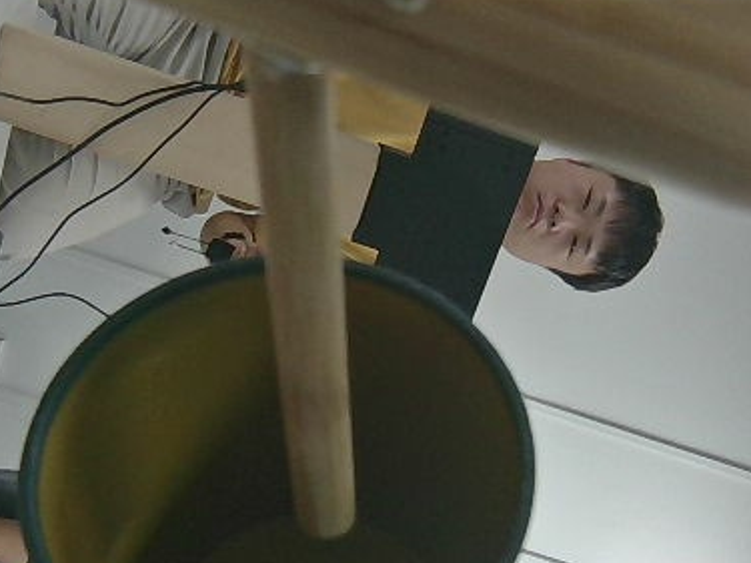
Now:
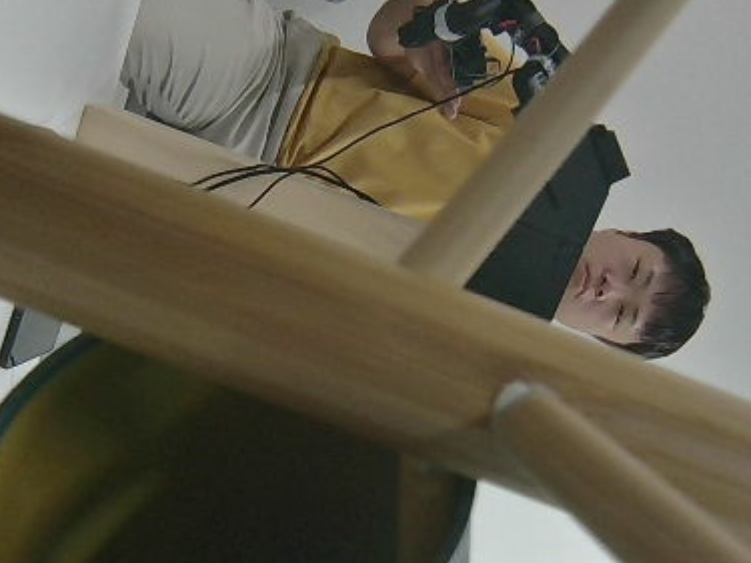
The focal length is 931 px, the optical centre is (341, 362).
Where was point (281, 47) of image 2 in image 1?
out of view
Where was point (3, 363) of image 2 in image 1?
out of view
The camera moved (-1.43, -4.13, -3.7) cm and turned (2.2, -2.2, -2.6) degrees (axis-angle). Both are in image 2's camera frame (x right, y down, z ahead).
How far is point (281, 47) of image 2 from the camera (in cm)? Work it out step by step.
Match in image 1: out of view, so can't triangulate
Depth by eye: about 139.9 cm
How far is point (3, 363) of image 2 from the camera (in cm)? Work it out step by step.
Match in image 1: out of view, so can't triangulate
Depth by eye: about 100.7 cm
